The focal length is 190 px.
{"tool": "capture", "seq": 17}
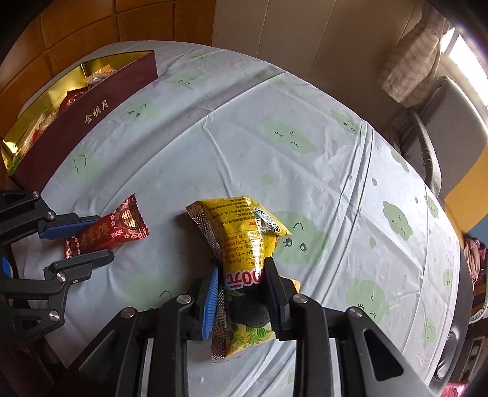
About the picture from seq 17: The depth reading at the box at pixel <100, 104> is 16.2 centimetres.
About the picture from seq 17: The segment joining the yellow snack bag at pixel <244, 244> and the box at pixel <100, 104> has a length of 24.8 centimetres.
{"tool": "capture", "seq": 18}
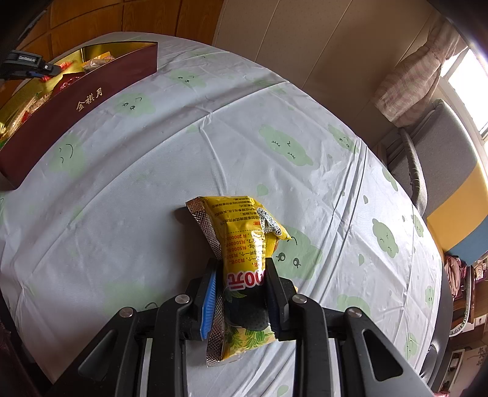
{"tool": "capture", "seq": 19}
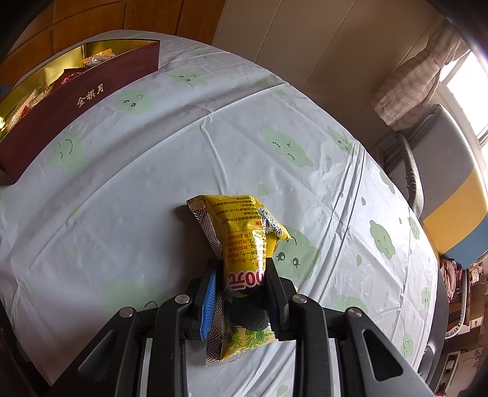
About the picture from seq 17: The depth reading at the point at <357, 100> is 81.8 centimetres.
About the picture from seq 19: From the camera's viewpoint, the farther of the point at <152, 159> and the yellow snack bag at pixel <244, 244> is the point at <152, 159>.
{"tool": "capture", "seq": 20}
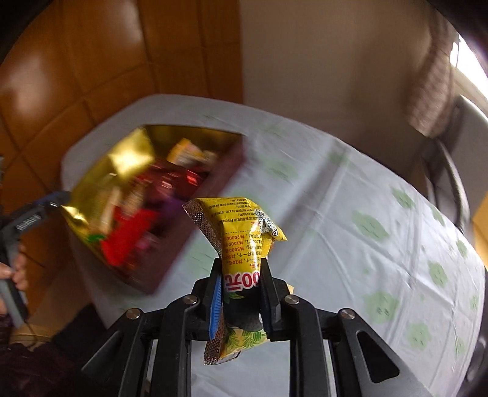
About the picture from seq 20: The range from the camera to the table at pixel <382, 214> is 24.9 centimetres.
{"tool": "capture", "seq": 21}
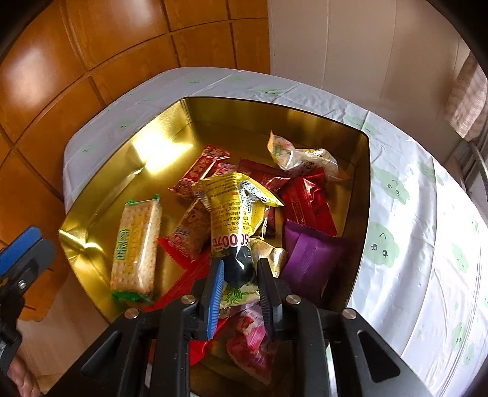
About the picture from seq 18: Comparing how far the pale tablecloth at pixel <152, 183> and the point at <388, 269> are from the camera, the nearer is the pale tablecloth at pixel <152, 183>.
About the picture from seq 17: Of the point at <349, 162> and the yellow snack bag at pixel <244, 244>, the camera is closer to the yellow snack bag at pixel <244, 244>.
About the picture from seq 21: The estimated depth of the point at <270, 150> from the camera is 17.6 centimetres.
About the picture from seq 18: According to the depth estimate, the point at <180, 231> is 13.0 centimetres from the camera.
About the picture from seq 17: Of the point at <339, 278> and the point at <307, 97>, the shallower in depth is the point at <339, 278>.
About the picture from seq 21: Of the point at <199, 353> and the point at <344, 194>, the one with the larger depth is the point at <344, 194>.
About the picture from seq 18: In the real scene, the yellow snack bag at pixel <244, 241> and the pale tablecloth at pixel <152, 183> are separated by 8.7 centimetres, point to point.
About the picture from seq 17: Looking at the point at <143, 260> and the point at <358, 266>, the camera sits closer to the point at <143, 260>.
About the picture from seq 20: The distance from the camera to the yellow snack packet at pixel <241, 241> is 10.9 centimetres.
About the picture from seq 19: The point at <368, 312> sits 15.1 centimetres from the camera.
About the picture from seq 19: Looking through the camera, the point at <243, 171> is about 16.8 centimetres away.
